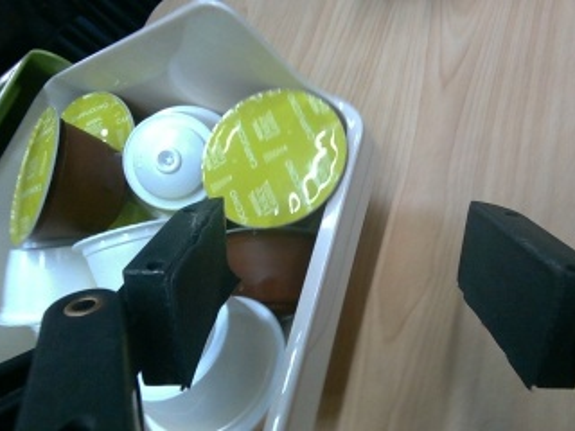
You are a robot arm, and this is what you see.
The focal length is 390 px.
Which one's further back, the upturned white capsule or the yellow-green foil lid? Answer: The yellow-green foil lid.
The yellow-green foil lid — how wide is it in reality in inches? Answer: 2.1 inches.
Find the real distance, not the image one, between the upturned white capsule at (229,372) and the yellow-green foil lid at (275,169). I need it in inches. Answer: 2.6 inches.
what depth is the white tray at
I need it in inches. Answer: 5.2 inches.
